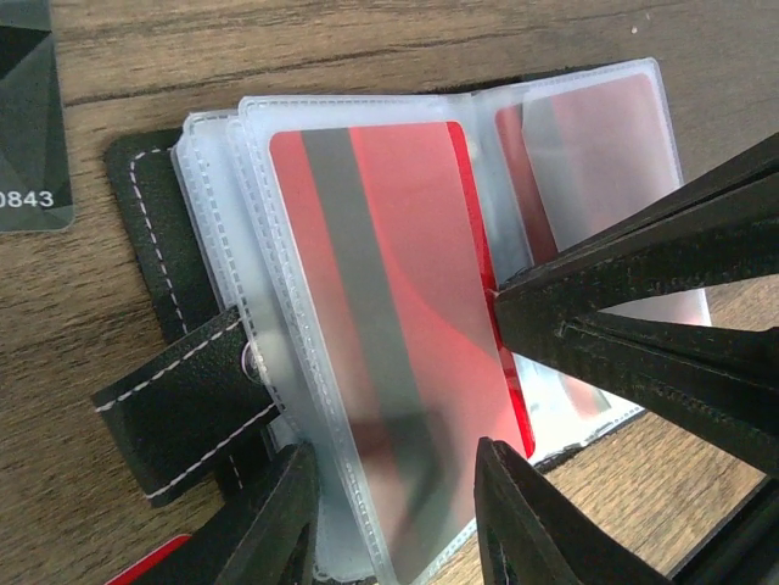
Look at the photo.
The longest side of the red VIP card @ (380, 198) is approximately 86 millimetres.
